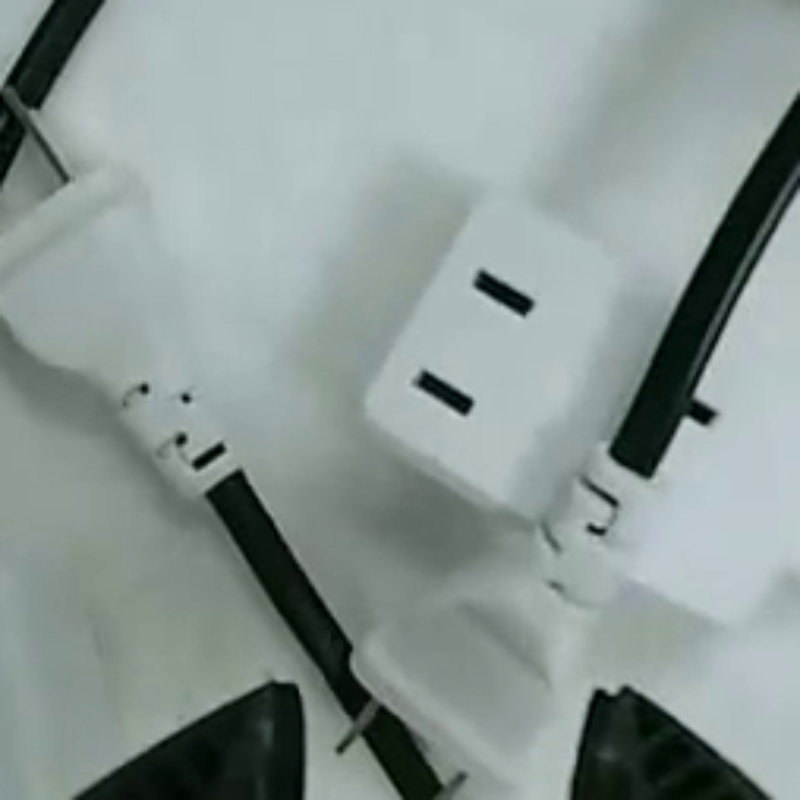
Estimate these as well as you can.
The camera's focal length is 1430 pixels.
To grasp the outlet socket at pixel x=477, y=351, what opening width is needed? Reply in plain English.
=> 2.3 centimetres or so.
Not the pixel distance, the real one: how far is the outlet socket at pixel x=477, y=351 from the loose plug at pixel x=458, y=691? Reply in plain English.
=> Close to 3.9 centimetres.
